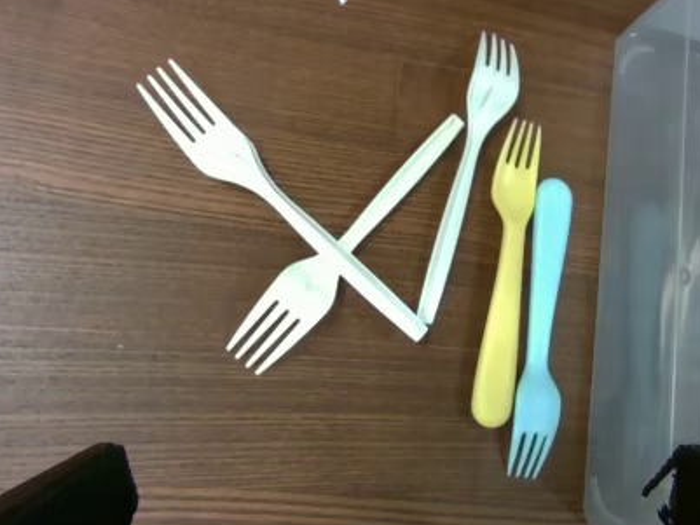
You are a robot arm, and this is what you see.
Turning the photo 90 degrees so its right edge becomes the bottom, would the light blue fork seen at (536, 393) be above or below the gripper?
below
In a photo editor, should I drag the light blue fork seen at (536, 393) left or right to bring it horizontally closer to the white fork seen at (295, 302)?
left
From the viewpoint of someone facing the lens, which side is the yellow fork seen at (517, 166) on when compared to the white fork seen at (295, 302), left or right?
left
